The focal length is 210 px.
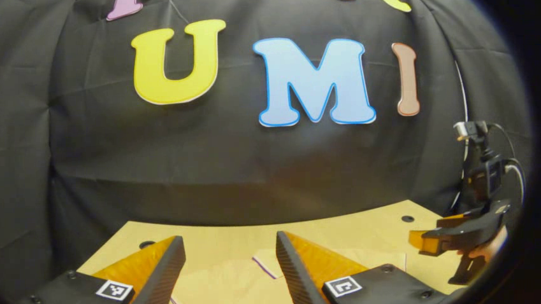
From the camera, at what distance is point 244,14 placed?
0.593 meters

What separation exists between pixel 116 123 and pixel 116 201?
1.158 feet

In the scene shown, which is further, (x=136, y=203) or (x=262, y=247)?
(x=136, y=203)

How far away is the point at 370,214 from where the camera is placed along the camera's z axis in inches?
26.66

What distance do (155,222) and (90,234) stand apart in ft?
1.441

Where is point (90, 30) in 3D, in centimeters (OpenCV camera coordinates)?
(-80.8, -68.0, 50.3)

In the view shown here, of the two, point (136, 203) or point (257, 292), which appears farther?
point (136, 203)

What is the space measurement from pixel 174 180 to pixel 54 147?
25.44 inches

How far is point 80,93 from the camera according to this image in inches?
20.82

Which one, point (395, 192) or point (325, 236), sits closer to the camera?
point (325, 236)

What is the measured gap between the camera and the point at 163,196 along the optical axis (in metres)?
0.617

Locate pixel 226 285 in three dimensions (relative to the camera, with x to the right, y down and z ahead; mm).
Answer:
(-78, 344, 358)

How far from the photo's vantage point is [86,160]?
0.558 meters

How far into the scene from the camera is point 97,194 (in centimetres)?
58.4

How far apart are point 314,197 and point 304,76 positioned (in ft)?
1.499

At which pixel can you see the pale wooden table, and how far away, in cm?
[362,231], 57.2 cm

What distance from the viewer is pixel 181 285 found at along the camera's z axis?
33.8 centimetres

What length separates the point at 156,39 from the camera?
56.3 centimetres
